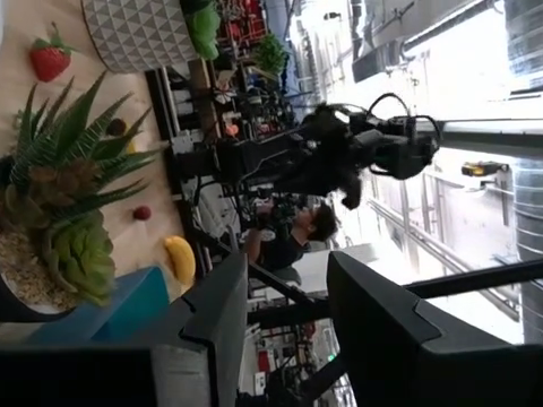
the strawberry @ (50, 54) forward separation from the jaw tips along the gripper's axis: 26.9 cm
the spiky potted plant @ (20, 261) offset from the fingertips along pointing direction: 7.7 cm
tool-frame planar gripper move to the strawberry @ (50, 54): Left 20.7 cm; up 7.3 cm
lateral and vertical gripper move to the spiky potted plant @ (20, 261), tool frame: Left 14.0 cm; down 4.0 cm
